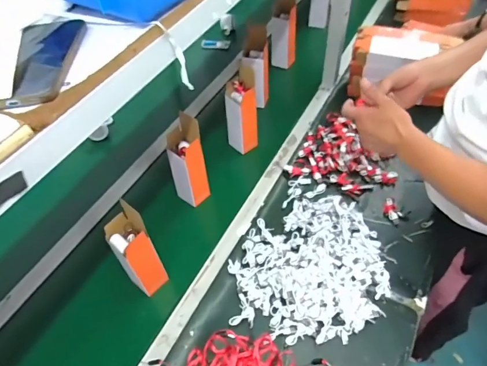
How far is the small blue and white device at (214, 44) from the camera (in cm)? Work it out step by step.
Endpoints: (200, 44), (230, 45)
Physical size ≈ 11.0 cm
Apparent size = √((230 − 200)² + (45 − 44)²) = 30 px
Focal length ≈ 370 px
Distance = focal length × physical size ÷ apparent size = 370 × 11.0 ÷ 30 = 135.7 cm
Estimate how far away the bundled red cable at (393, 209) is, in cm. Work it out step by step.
Endpoints: (384, 201), (398, 223)
Physical size ≈ 6.2 cm
Apparent size = √((398 − 384)² + (223 − 201)²) = 26 px
Distance = focal length × physical size ÷ apparent size = 370 × 6.2 ÷ 26 = 88.2 cm
